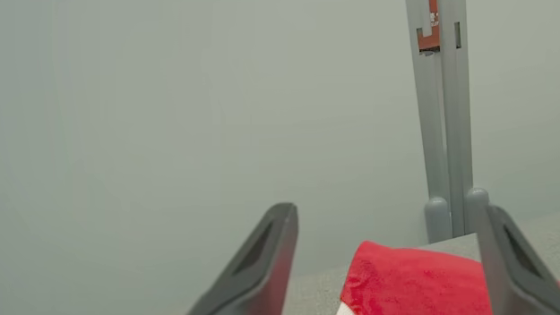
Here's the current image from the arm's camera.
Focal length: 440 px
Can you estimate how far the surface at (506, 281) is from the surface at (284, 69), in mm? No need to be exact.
532
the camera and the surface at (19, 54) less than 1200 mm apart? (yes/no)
yes
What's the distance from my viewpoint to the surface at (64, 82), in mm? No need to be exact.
598
